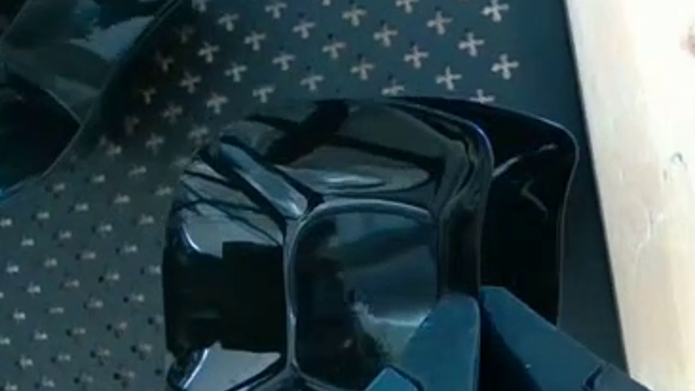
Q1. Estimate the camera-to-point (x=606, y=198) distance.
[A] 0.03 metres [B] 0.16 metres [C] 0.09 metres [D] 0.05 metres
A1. [B] 0.16 metres

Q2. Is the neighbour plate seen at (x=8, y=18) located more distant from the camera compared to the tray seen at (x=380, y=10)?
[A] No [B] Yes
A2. [B] Yes

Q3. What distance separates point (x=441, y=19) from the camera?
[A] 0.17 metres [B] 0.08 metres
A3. [A] 0.17 metres

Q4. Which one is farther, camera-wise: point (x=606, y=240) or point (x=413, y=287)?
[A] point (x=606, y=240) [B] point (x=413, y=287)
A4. [A] point (x=606, y=240)

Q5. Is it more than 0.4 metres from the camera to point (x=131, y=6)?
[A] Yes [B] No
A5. [B] No

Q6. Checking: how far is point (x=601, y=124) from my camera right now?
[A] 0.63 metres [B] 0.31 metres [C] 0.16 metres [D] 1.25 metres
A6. [C] 0.16 metres

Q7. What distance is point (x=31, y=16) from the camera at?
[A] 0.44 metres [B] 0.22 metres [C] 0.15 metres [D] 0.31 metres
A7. [B] 0.22 metres

